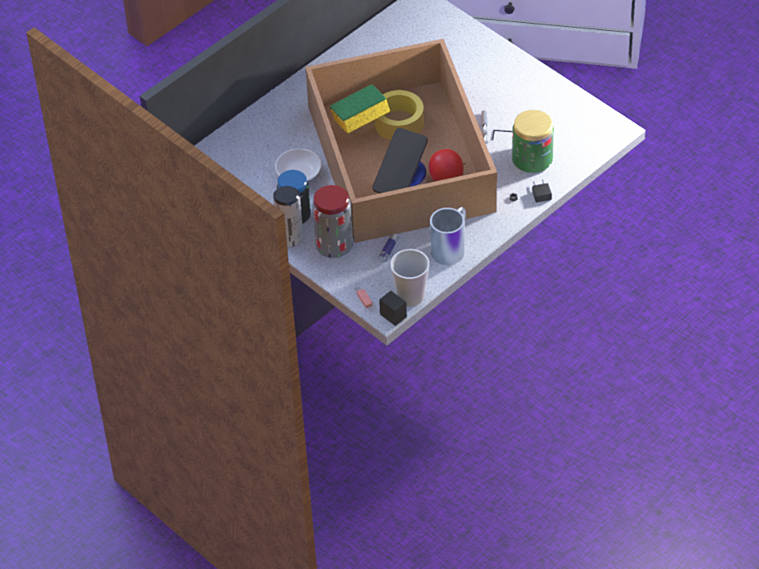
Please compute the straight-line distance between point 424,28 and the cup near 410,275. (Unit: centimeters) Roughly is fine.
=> About 74 cm.
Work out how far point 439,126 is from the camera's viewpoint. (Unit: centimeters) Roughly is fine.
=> About 516 cm.
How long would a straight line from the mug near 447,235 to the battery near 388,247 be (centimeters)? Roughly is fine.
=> About 14 cm.
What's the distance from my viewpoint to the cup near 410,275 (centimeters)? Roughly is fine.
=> About 485 cm.
